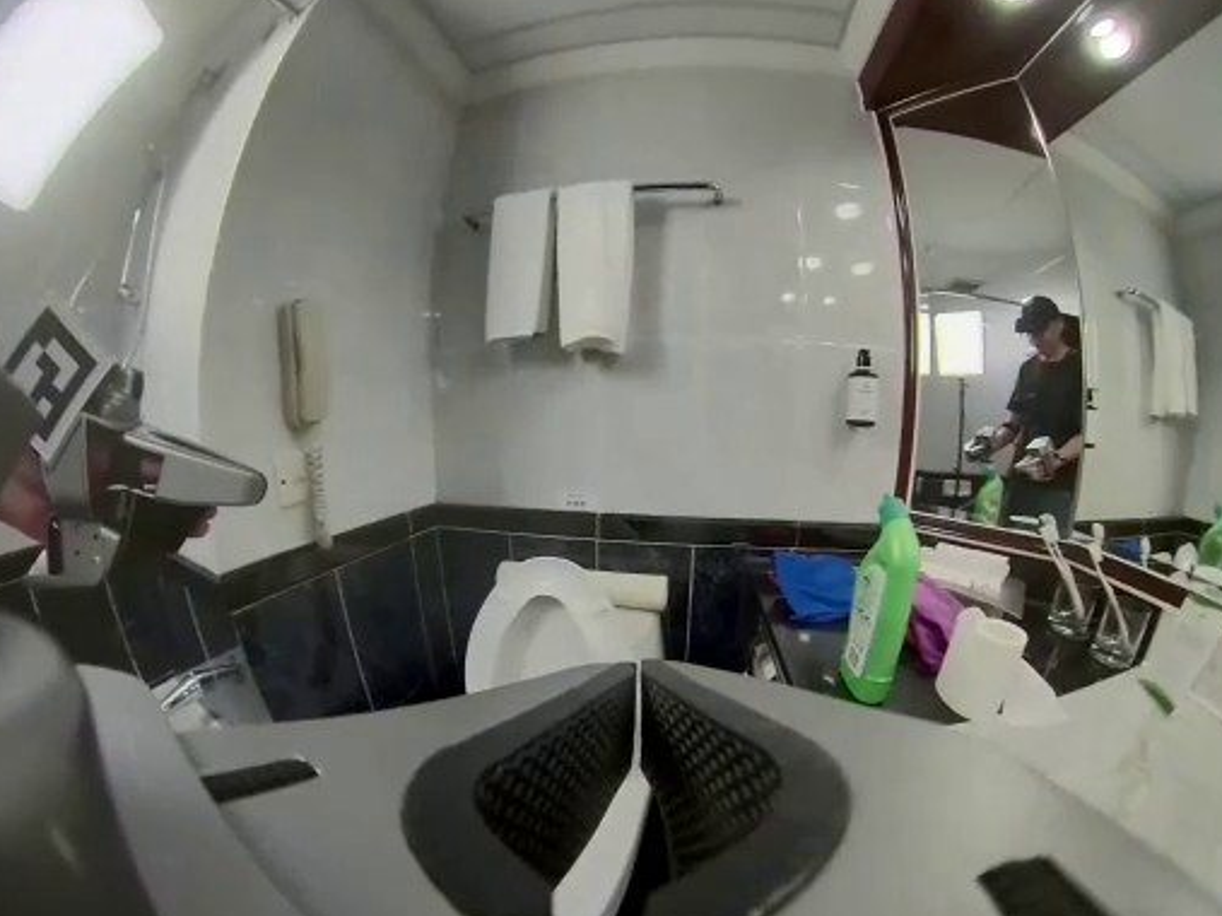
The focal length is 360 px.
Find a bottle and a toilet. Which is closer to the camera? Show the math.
Bottle: pixel (888, 572), depth ≈ 32.6 cm
Toilet: pixel (550, 615), depth ≈ 66.4 cm
Depths: 32.6 < 66.4
Closer to the camera: bottle
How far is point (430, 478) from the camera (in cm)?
88.9
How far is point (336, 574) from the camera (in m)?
0.588
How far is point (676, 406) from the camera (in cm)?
79.0
